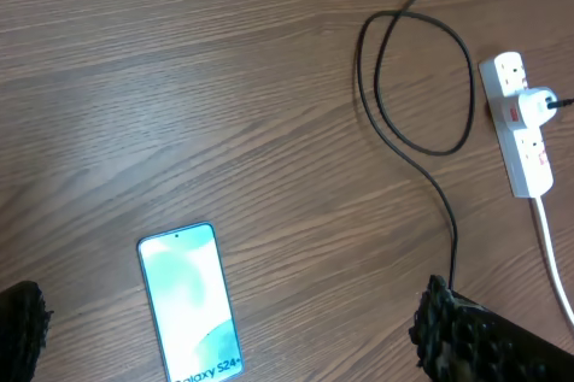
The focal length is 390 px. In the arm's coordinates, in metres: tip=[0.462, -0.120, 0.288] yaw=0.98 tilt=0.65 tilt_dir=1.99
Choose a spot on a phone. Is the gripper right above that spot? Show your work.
Phone: pixel (182, 269)
Where the gripper would land: (119, 223)
Gap right in the picture ~ 0.059 m
Gap up in the picture ~ -0.043 m
Picture right, in the arm's axes = (cos(yaw), sin(yaw)) = (cos(0.98), sin(0.98)) = (0.557, 0.830)
Picture up, in the arm's axes = (-sin(yaw), cos(yaw)) = (-0.830, 0.557)
Move = gap right * picture right + gap up * picture up = 0.059 * (0.557, 0.830) + (-0.043) * (-0.830, 0.557) = (0.069, 0.025) m
Goal = tip + move = (0.462, -0.120) + (0.069, 0.025) = (0.531, -0.095) m
Distance to move = sqrt(0.069**2 + 0.025**2) = 0.073 m
Lined up (within 0.02 m)? 0.073 >= 0.02, so no
